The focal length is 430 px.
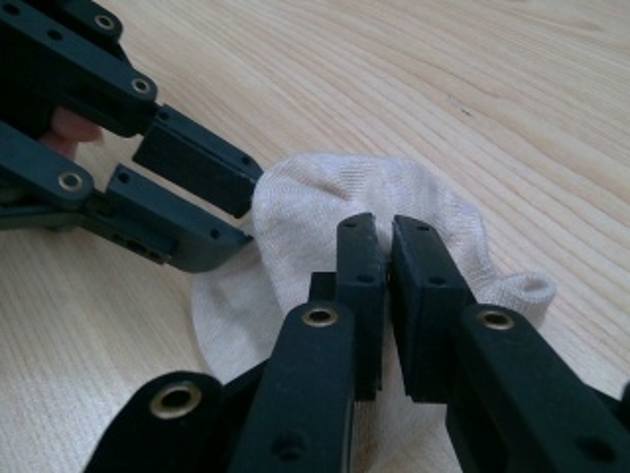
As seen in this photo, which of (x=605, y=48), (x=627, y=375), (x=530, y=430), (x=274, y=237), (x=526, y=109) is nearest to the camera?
(x=530, y=430)

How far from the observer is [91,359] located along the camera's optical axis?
143 millimetres

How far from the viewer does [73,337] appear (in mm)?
148

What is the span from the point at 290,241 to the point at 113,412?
8.3 centimetres

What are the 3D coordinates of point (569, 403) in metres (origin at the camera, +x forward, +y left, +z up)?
(0.049, -0.030, -0.020)

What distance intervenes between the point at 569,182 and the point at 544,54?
0.096 metres

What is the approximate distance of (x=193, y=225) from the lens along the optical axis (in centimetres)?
11.9

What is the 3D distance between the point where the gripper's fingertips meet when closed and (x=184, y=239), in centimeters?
5.4

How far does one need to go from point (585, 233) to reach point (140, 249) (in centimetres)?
15.3

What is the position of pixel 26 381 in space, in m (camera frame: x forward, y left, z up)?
(0.141, 0.090, -0.046)

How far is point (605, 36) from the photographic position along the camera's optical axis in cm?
22.8

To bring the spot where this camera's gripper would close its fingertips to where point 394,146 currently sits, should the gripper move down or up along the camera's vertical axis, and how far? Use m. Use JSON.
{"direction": "up", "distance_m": 0.046}

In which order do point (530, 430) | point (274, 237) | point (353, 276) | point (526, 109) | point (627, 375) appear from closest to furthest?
point (530, 430)
point (353, 276)
point (274, 237)
point (627, 375)
point (526, 109)

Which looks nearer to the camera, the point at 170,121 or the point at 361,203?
the point at 361,203

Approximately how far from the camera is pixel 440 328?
7.1 centimetres

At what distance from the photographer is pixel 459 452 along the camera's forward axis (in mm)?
69

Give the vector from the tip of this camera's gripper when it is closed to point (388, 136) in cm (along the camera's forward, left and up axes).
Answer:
(8.1, -1.6, 5.2)

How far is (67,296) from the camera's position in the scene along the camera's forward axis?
0.518 ft

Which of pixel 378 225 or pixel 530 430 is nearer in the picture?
pixel 530 430

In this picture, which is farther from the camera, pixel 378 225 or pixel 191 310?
pixel 191 310

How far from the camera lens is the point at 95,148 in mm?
204

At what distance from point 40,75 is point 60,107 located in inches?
0.47

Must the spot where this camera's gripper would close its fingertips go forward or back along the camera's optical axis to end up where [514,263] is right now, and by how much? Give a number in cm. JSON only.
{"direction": "forward", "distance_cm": 3.7}

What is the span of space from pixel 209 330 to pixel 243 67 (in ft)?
0.526

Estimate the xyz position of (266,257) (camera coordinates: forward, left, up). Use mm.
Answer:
(98, 11, -5)

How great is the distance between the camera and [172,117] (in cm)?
13.1

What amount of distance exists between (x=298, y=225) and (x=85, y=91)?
0.081 meters
